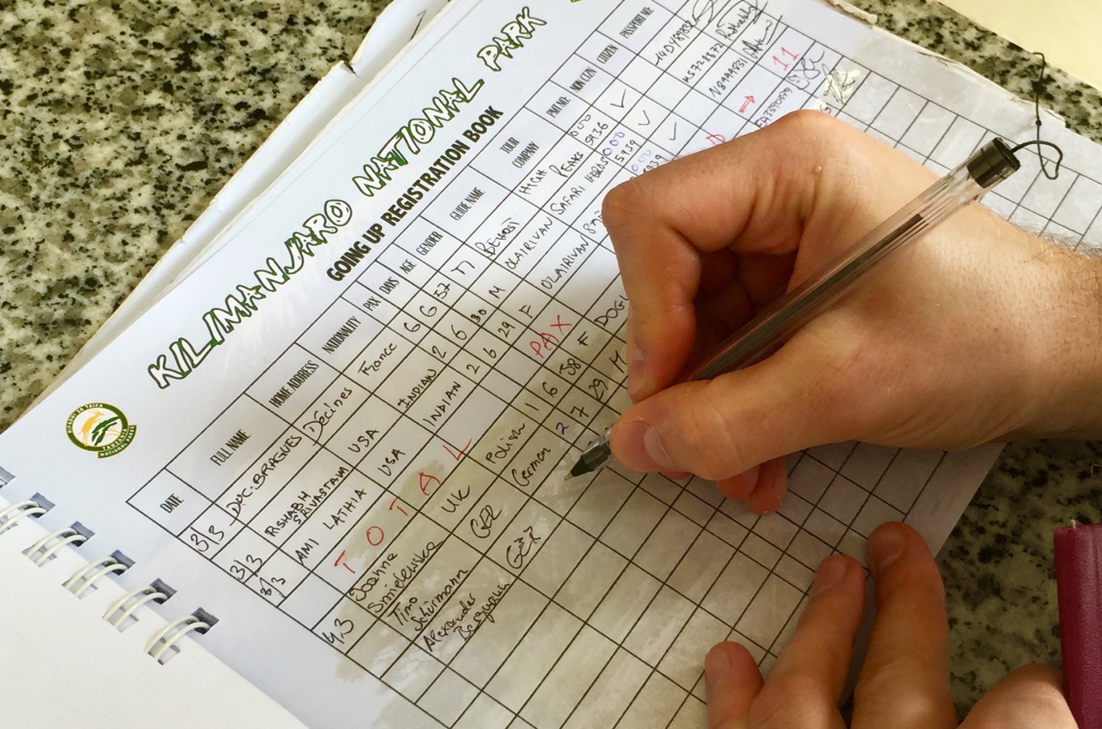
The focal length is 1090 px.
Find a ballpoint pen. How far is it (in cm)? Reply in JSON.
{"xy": [844, 272], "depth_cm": 25.7}
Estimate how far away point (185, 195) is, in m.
0.313
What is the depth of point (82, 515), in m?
0.267
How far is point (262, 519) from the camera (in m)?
0.271
